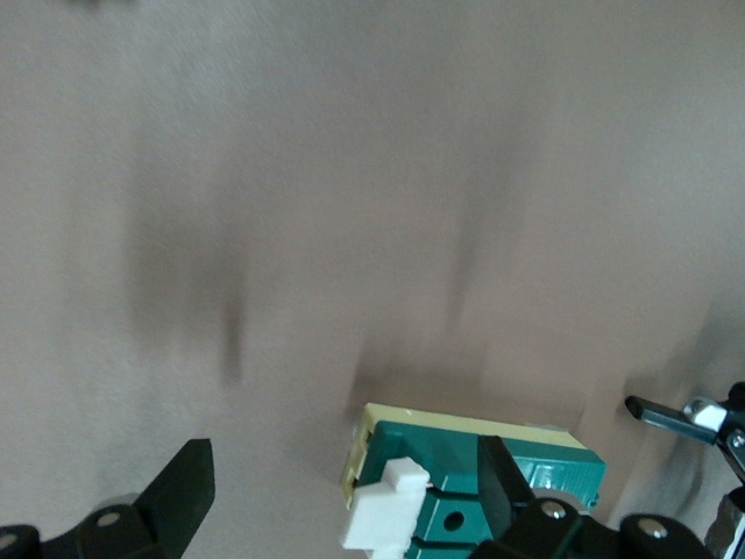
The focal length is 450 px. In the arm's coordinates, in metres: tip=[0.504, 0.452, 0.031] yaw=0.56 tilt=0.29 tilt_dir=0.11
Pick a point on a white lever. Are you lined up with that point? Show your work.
White lever: at (390, 509)
Where the gripper would land: (329, 402)
Gap right in the picture ~ 0.014 m
Gap up in the picture ~ -0.022 m
Picture right, in the arm's axes = (cos(yaw), sin(yaw)) = (cos(0.56), sin(0.56)) = (0.847, 0.531)
Picture up, in the arm's axes = (-sin(yaw), cos(yaw)) = (-0.531, 0.847)
Move = gap right * picture right + gap up * picture up = 0.014 * (0.847, 0.531) + (-0.022) * (-0.531, 0.847) = (0.024, -0.011) m
Goal = tip + move = (0.504, 0.452) + (0.024, -0.011) = (0.528, 0.441) m
Length of the move = sqrt(0.024**2 + (-0.011)**2) = 0.026 m
Lined up (within 0.02 m)? 0.026 >= 0.02, so no
